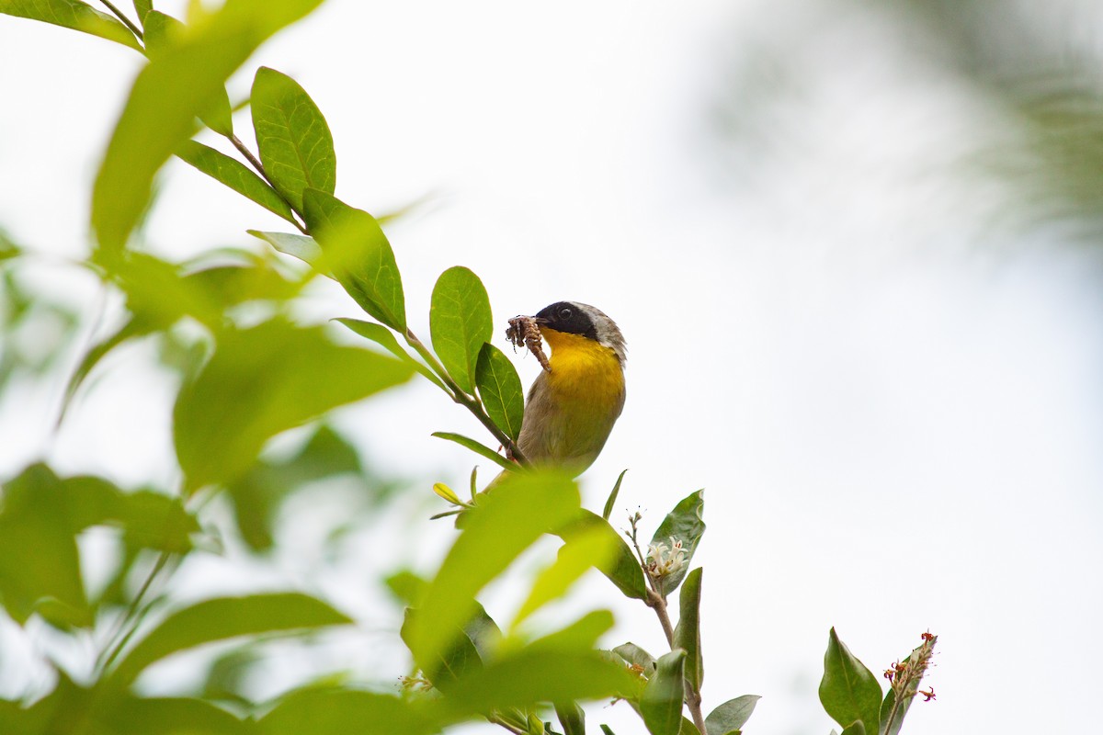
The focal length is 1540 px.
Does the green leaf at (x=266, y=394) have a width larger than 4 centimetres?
no
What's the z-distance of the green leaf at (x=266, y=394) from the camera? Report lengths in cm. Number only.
41.5
